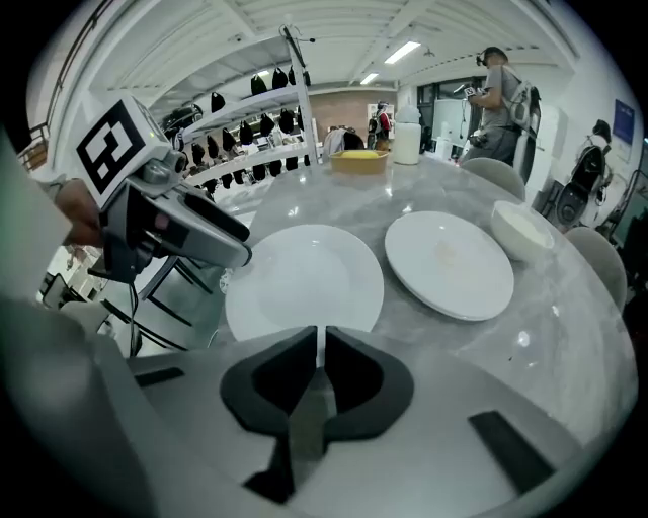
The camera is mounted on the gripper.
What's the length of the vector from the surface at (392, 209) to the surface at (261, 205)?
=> 27.5 cm
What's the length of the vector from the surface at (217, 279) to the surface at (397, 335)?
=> 157.7 cm
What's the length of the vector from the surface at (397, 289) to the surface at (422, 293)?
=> 2.6 cm
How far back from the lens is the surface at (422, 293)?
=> 11.3 cm
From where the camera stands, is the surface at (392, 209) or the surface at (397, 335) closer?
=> the surface at (397, 335)
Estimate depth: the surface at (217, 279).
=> 125.0 cm
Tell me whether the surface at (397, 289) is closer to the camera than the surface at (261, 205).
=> yes
